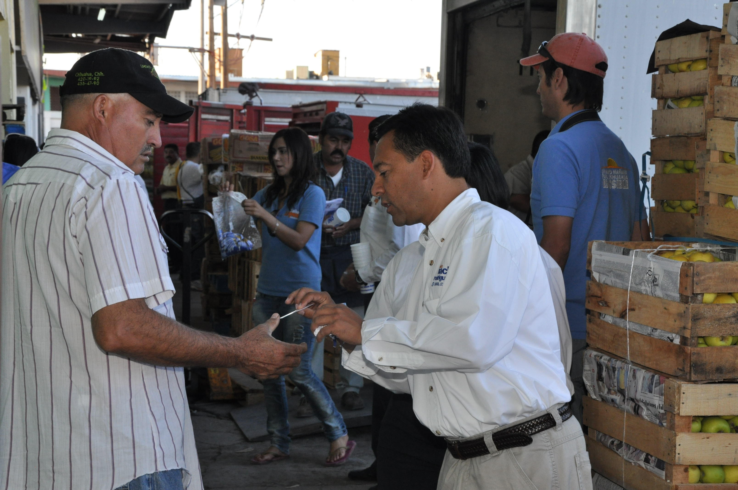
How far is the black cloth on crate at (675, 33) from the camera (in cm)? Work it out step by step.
Edge pixels: (646, 73), (717, 27)
Physical span ~ 38.5 cm
Apparent span = sqrt((717 - 646)**2 + (73 - 27)**2) = 85 px
Focal length ~ 690 px
Depth = focal length * physical span / apparent span = 690 * 38.5 / 85 = 312.5 cm
